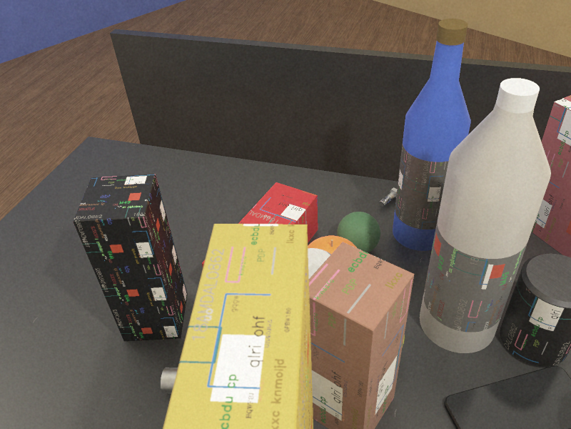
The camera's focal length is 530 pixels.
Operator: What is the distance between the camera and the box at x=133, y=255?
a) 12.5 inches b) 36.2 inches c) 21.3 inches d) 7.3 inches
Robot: c
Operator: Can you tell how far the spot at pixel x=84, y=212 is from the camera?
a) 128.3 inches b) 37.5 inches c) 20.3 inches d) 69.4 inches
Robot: c
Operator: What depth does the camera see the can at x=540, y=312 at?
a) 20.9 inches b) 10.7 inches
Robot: a
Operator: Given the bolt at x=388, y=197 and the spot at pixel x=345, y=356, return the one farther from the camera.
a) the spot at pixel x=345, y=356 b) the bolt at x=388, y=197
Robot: b
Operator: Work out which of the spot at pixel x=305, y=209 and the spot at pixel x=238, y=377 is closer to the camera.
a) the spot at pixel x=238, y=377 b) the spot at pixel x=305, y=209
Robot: a
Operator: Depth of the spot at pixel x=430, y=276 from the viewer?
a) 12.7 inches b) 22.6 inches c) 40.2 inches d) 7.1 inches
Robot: b
